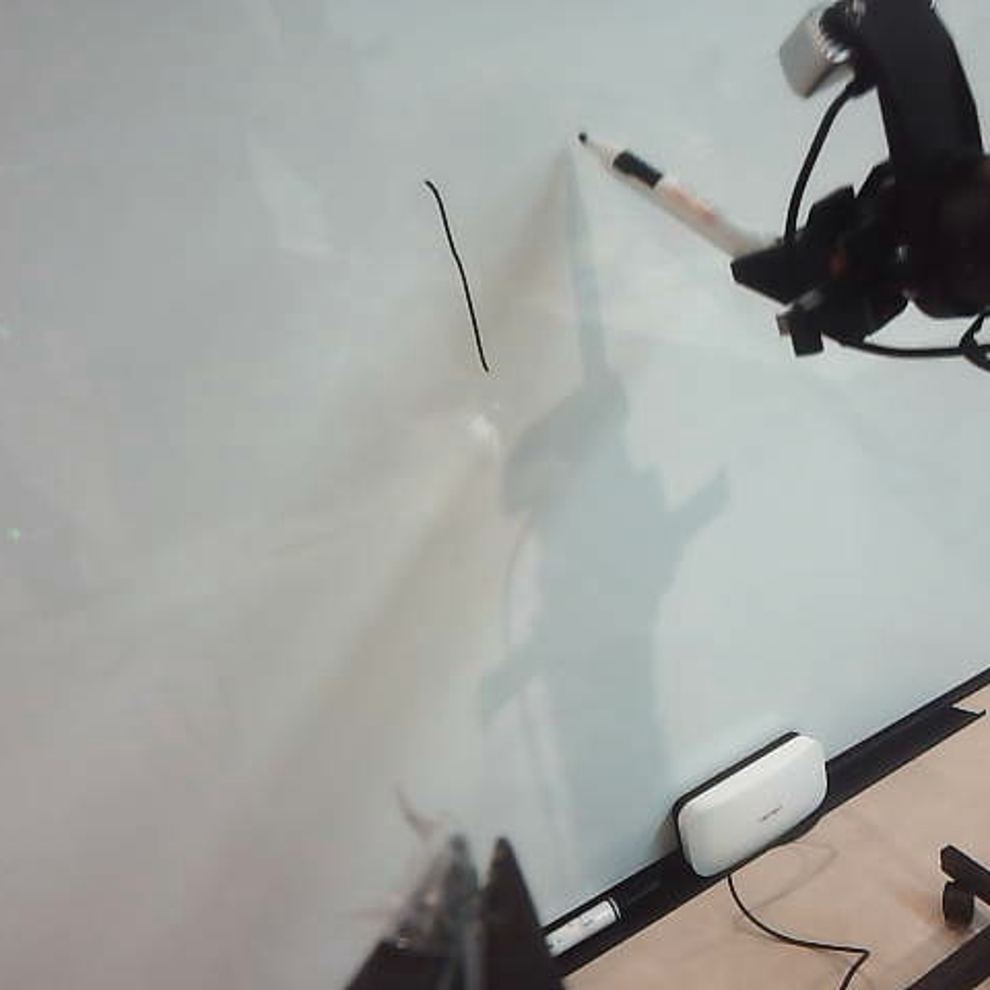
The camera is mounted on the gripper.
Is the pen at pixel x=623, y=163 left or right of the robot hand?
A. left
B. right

B

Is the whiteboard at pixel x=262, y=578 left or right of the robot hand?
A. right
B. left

B

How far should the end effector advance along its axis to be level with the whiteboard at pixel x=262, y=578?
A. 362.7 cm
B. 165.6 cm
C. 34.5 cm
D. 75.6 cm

C

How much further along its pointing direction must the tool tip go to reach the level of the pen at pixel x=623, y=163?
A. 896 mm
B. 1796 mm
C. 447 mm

C

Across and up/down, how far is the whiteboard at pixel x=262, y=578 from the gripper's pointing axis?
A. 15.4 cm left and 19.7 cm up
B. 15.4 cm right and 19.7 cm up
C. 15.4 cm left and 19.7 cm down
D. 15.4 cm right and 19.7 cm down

C

